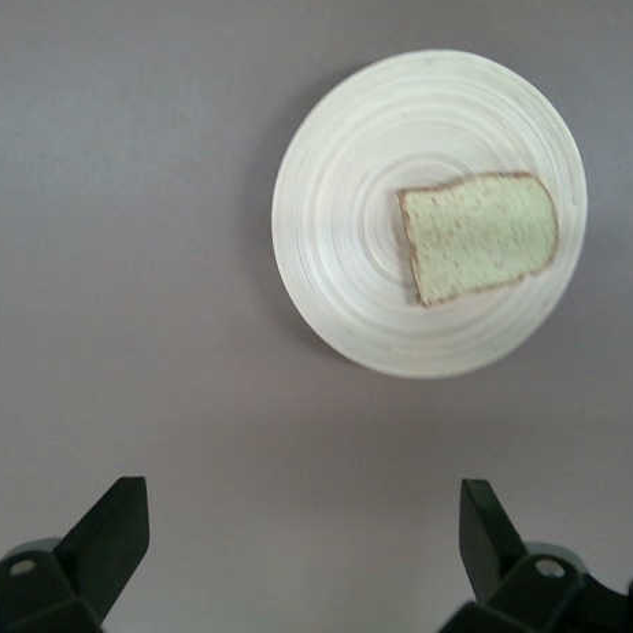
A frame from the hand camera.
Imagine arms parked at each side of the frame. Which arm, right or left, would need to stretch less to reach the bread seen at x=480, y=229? right
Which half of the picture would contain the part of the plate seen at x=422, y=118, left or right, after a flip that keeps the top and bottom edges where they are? left
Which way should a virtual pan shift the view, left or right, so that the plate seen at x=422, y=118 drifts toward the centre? right
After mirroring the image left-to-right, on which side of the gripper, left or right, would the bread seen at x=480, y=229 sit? left
